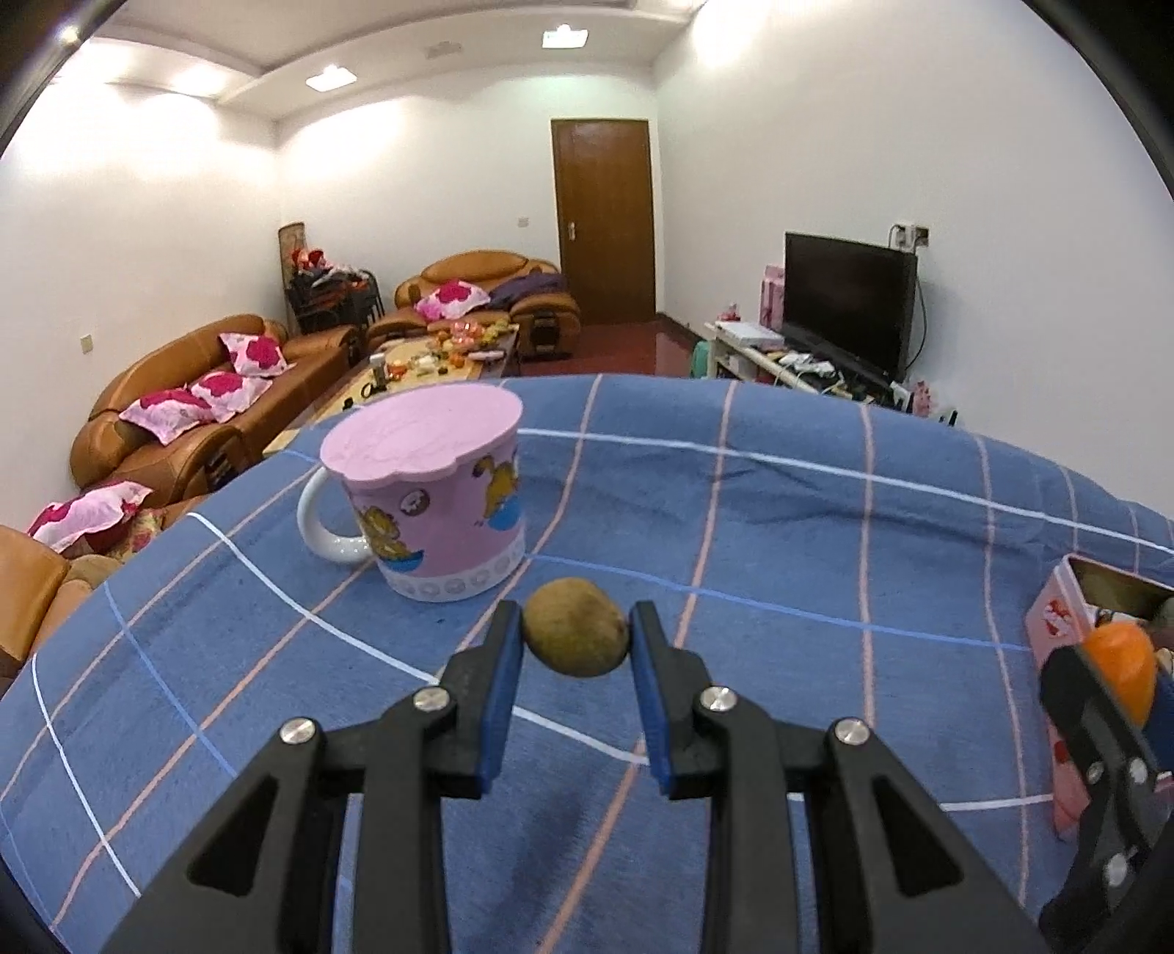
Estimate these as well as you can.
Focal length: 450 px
[request] Someone directly behind the camera, looking where it looks, wants to face the blue checked cloth at (845,558). Should they turn left or right?
[reply] right
[request] Scanning the photo from top to bottom, which of the pink mug or the brownish-green round fruit at (572,624) would you reach last?
[reply] the brownish-green round fruit
[request] Which of the brownish-green round fruit at (572,624) or the pink mug could the wrist camera touch with a shorter straight move?
[reply] the brownish-green round fruit
[request] First claim: the pink mug is not nearer the camera than the brownish-green round fruit at (572,624). Second claim: the brownish-green round fruit at (572,624) is not nearer the camera than the pink mug. Which is mistaken, the second claim or the first claim?
[reply] the second claim
